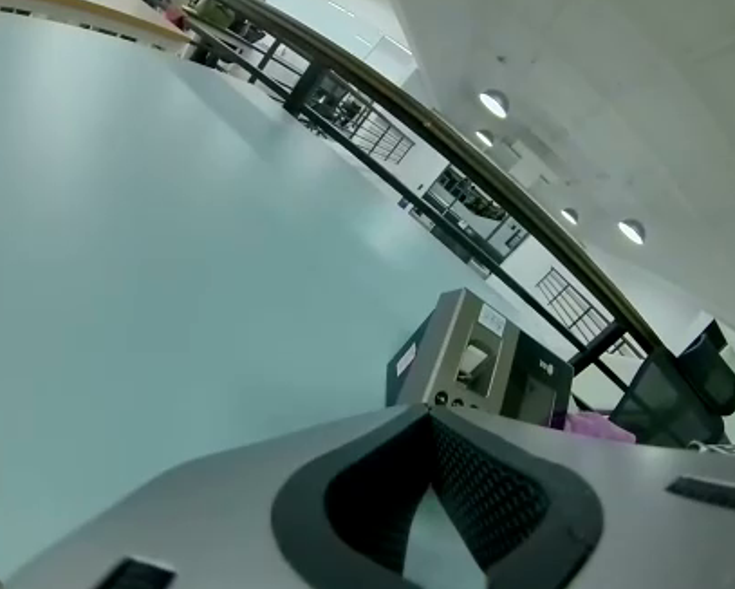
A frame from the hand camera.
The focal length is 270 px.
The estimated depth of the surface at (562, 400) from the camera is 18.5 centimetres.
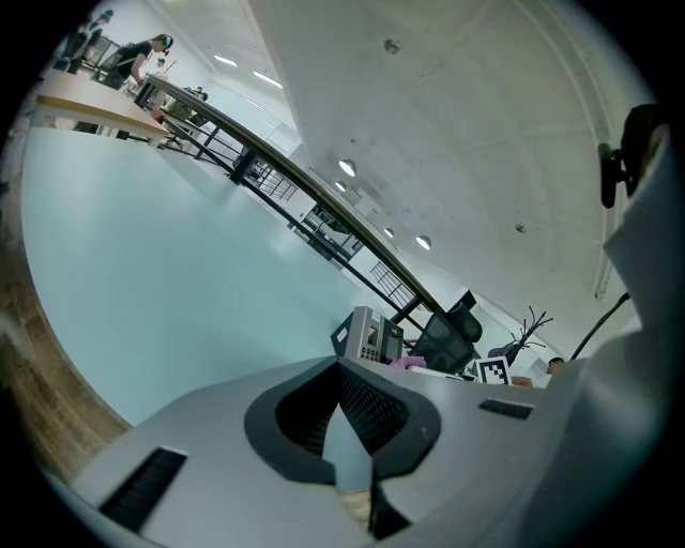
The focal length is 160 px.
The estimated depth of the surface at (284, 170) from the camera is 76.7 centimetres.
